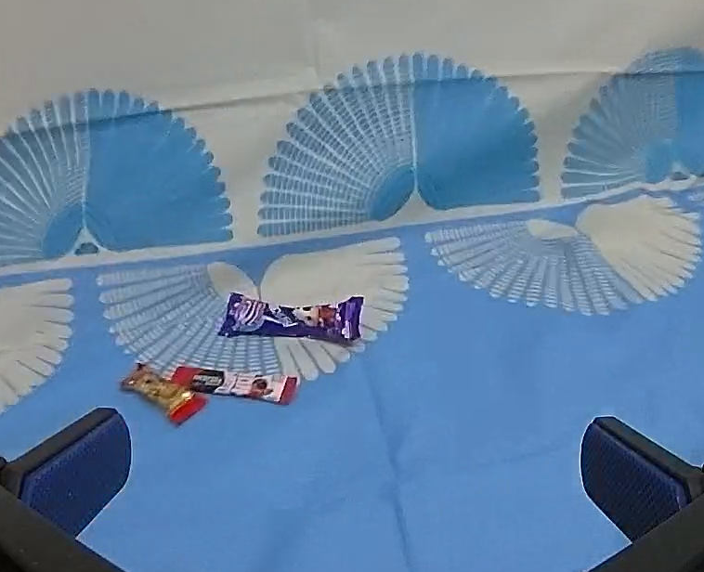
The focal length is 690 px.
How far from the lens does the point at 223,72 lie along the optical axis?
0.589 meters

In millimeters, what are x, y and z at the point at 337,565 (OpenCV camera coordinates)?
(-8, 162, 380)

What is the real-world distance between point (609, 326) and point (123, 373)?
0.389 meters

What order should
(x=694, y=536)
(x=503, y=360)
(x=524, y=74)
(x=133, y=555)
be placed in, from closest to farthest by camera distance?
(x=694, y=536)
(x=133, y=555)
(x=503, y=360)
(x=524, y=74)

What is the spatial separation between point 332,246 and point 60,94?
284mm

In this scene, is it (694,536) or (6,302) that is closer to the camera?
(694,536)

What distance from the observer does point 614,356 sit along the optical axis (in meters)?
0.493

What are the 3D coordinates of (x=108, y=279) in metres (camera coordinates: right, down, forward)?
(-0.215, -0.005, 0.589)

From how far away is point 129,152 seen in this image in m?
0.589

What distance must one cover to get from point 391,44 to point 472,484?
1.278 feet

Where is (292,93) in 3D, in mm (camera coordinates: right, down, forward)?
(-53, -170, 599)

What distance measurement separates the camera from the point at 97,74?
0.573m

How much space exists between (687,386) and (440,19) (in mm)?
384

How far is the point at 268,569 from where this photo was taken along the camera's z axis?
1.254ft

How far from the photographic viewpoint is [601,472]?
122 millimetres

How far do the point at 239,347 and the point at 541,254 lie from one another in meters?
0.275

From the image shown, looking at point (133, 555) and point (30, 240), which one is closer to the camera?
point (133, 555)

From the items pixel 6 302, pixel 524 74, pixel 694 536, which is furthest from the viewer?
pixel 524 74

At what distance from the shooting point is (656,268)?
0.568m

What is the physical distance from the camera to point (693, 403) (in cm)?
44.3

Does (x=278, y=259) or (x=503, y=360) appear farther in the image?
(x=278, y=259)

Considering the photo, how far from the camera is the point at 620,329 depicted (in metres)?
0.517

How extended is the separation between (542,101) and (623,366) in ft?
0.919
